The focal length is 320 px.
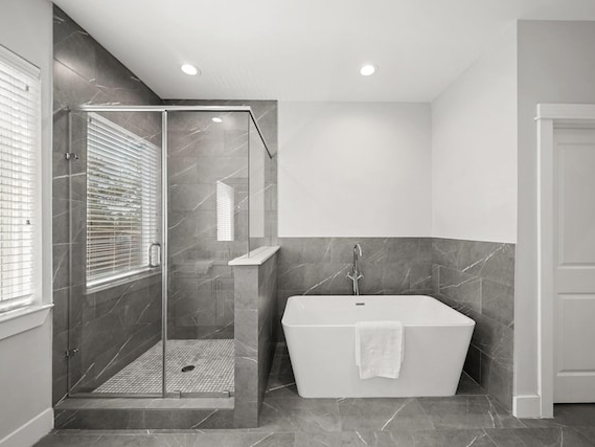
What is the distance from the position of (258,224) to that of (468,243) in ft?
6.09

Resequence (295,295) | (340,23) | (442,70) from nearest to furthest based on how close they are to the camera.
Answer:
(340,23), (442,70), (295,295)

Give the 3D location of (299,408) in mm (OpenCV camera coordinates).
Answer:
(16, 1313, 2274)

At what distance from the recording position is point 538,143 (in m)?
2.11

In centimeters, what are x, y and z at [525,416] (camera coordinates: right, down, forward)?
(153, 129, 211)

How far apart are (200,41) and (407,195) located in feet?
8.08

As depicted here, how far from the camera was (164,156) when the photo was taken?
2.22m

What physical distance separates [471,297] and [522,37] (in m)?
1.97

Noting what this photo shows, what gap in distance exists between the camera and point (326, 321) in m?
3.22

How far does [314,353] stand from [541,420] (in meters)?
1.56

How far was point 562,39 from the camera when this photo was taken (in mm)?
2113

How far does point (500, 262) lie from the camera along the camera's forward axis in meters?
2.28

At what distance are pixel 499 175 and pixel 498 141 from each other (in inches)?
9.8

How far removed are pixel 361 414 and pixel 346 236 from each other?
5.76 feet

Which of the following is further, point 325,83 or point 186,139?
point 325,83

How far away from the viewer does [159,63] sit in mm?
2747

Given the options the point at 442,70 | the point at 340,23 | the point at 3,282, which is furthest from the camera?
the point at 442,70

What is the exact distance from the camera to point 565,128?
86.2 inches

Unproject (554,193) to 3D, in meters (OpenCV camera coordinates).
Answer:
(1.80, -0.21, 2.19)

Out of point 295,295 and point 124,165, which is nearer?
point 124,165

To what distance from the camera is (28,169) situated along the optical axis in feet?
6.33

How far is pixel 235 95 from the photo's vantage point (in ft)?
11.2

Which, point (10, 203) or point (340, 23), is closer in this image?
point (10, 203)
